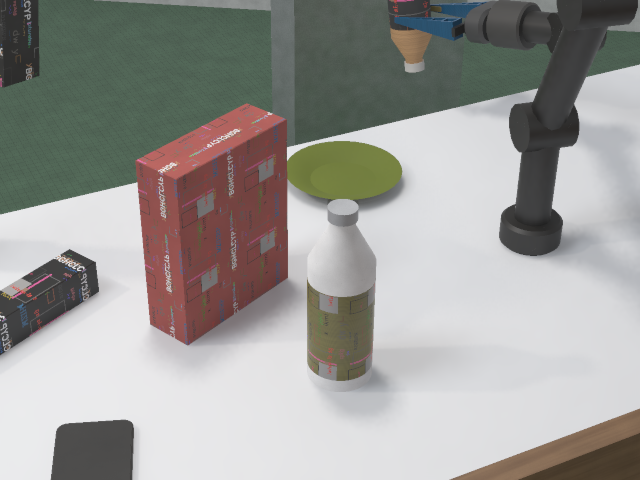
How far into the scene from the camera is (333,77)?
2.817 metres

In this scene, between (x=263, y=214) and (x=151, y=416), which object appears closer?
(x=151, y=416)

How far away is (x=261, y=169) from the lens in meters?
1.267

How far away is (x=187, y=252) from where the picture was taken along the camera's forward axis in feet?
3.999

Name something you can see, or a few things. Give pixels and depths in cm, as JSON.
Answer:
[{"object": "box", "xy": [214, 220], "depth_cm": 123.5}, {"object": "bottle", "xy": [340, 303], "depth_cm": 115.5}]

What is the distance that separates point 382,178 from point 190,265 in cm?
41.2

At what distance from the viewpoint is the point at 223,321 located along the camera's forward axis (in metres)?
1.314

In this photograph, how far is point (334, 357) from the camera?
1.193m

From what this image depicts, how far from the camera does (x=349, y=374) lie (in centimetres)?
120.6

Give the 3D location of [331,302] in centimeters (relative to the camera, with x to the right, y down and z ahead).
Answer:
(1.1, 6.1, 115.6)

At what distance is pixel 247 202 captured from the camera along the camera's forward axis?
4.164 ft

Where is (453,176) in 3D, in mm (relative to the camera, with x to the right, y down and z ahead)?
(179, -85, 1586)

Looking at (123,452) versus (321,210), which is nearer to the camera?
(123,452)

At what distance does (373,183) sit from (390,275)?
205mm

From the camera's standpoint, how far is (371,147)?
1615 millimetres

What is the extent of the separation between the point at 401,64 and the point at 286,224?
5.309 ft

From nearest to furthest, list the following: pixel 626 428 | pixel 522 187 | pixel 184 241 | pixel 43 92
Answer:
pixel 626 428, pixel 184 241, pixel 522 187, pixel 43 92

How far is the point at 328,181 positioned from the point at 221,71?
2.451 m
